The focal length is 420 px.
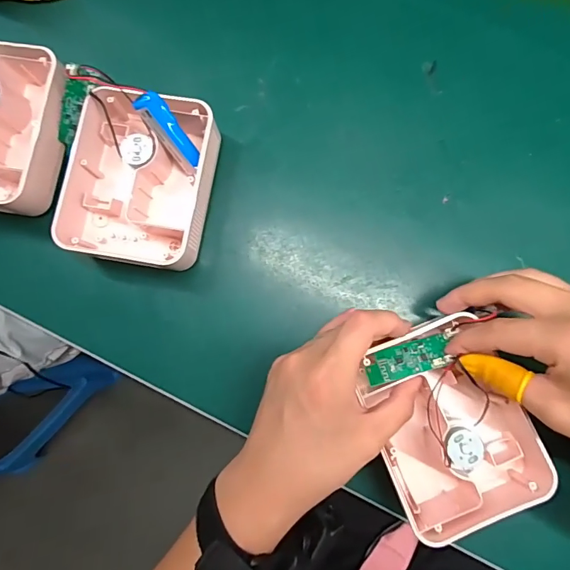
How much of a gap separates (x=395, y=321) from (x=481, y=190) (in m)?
0.15

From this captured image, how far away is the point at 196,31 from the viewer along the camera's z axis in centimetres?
36.2

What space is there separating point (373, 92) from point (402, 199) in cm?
9.7

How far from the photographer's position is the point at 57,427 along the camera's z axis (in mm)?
944

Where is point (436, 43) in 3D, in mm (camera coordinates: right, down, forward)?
(133, -211, 354)

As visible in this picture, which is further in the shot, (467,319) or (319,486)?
(467,319)

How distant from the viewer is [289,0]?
1.189 feet

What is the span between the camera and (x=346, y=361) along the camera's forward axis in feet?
0.82

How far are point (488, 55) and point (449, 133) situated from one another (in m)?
0.08

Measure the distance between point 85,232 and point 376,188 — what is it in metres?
0.24

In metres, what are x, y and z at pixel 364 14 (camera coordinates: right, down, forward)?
(0.071, -0.242, 0.360)

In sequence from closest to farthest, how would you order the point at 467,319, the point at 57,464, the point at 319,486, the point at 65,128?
the point at 319,486
the point at 467,319
the point at 65,128
the point at 57,464

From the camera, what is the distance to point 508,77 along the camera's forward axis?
34.7cm

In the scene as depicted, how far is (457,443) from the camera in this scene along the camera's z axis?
284mm

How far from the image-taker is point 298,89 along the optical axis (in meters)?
0.35

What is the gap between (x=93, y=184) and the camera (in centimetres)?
34.0

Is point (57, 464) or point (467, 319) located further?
point (57, 464)

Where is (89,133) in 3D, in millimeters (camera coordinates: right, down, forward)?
(-154, -120, 330)

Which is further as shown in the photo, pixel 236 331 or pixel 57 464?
pixel 57 464

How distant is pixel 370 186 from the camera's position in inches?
13.54

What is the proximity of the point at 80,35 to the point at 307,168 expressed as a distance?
0.23 meters

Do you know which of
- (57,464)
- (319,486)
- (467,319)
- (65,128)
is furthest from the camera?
(57,464)

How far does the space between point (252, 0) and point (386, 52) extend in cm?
13.0
